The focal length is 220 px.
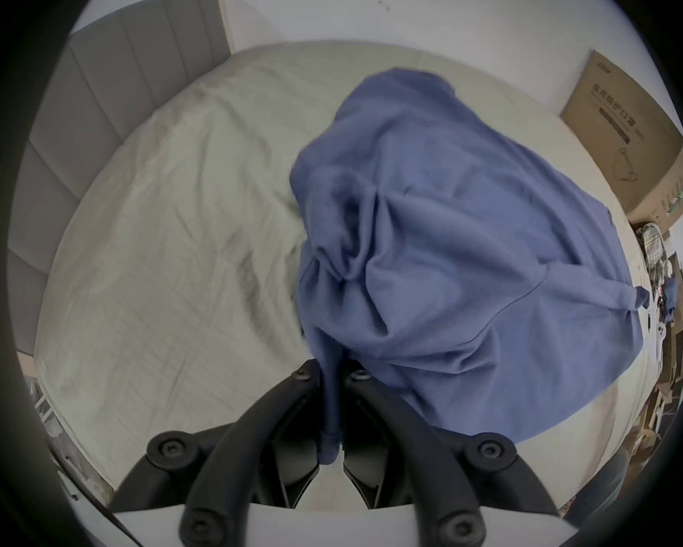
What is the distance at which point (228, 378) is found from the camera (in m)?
0.126

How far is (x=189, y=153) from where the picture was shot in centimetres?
20.6

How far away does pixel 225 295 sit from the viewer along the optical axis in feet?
0.483

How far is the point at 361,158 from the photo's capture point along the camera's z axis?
0.577ft

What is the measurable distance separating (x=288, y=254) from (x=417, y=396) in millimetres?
136

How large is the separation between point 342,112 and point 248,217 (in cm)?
16.8

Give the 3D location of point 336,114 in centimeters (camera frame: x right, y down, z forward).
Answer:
(-0.4, -19.1, 21.6)

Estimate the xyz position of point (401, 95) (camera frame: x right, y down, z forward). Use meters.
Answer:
(0.084, -0.239, 0.222)

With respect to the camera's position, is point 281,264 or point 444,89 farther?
point 444,89

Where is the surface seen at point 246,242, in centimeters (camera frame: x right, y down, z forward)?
(-7.6, -2.5, 16.3)

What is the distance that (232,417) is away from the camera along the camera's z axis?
0.116 meters

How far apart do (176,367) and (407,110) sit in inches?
13.75

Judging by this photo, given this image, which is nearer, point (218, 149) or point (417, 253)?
point (417, 253)

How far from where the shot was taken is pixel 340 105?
0.722 ft

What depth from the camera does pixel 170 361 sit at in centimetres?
12.6

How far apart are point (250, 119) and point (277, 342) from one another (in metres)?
0.282

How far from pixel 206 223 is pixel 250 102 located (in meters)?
0.239

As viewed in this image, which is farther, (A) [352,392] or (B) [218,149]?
(B) [218,149]

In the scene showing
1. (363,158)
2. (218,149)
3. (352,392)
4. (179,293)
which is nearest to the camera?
(352,392)

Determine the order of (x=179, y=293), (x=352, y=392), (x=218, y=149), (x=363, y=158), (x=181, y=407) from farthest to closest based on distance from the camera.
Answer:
(x=218, y=149)
(x=363, y=158)
(x=179, y=293)
(x=181, y=407)
(x=352, y=392)

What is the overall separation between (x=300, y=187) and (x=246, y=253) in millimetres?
73

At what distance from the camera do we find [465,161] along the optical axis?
184 millimetres

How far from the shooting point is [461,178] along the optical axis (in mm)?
177
